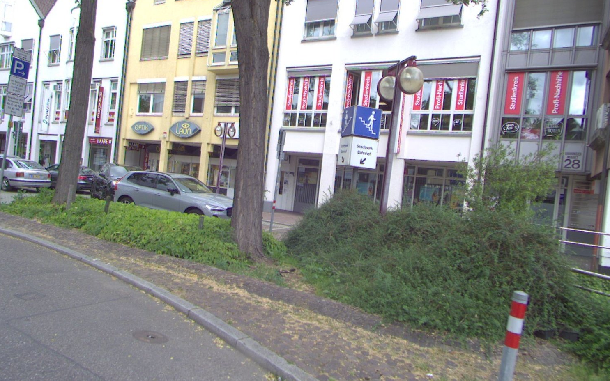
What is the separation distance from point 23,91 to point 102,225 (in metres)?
5.04

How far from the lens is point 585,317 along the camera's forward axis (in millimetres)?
4613

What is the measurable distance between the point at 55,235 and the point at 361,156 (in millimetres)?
6925

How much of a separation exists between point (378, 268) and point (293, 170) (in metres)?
17.0

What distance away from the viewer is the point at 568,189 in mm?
16897

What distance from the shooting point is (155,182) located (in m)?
12.6

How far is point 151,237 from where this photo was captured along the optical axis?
6.81 metres

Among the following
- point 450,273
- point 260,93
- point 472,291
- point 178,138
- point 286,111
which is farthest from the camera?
point 178,138

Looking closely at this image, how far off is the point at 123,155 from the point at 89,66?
16.6 metres

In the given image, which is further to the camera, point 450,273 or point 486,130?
point 486,130

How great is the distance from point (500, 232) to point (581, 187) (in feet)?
47.1

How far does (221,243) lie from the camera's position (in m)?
6.90

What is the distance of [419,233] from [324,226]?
2529 mm

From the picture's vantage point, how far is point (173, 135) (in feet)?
77.9

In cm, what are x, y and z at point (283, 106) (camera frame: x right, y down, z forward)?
(-109, -404, 2032)

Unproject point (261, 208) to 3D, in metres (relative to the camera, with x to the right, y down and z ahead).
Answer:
(-0.80, 0.32, 7.34)

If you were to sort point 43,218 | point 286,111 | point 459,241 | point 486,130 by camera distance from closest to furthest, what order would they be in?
1. point 459,241
2. point 43,218
3. point 486,130
4. point 286,111

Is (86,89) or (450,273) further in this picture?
(86,89)

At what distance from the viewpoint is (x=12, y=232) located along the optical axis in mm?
7493

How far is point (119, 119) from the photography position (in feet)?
84.5

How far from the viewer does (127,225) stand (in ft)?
24.1

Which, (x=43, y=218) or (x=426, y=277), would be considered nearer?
(x=426, y=277)

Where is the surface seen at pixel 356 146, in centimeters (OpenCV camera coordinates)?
(127, -105, 1018)
